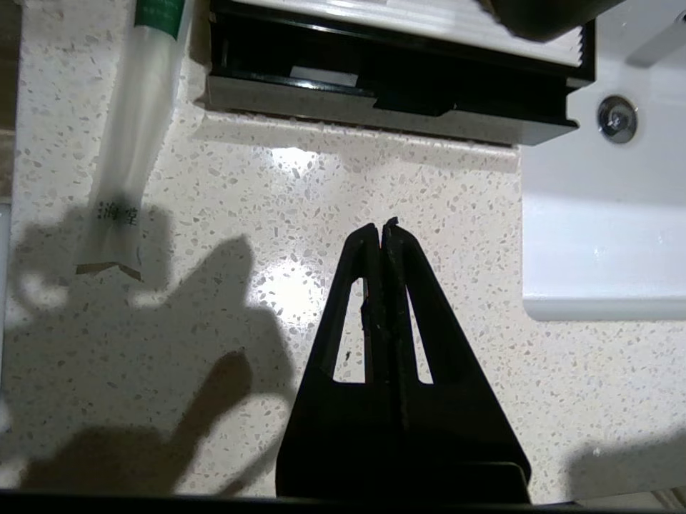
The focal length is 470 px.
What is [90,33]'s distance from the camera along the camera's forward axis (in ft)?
0.862

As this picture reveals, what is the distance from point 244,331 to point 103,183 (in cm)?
11.2

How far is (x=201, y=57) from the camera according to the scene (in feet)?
0.912

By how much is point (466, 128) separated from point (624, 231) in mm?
355

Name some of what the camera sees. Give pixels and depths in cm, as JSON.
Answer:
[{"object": "box drawer", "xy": [384, 107], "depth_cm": 26.1}]

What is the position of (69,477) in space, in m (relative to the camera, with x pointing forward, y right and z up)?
(0.246, -0.148, -0.120)

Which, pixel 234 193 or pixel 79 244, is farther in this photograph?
pixel 234 193

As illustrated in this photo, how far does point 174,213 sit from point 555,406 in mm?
290

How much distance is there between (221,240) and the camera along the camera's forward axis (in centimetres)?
27.6

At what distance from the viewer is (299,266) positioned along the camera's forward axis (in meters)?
0.287

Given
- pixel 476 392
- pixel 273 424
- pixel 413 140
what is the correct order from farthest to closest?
pixel 413 140 → pixel 273 424 → pixel 476 392

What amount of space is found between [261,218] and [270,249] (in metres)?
0.019

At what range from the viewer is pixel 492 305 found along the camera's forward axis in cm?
32.0

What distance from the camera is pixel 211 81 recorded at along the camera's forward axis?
0.232 m

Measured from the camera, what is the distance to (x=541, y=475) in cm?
32.2

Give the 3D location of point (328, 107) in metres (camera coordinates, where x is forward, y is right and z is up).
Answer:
(0.267, -0.009, 0.086)

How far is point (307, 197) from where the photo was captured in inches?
11.45

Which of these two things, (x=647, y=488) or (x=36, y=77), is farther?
(x=647, y=488)
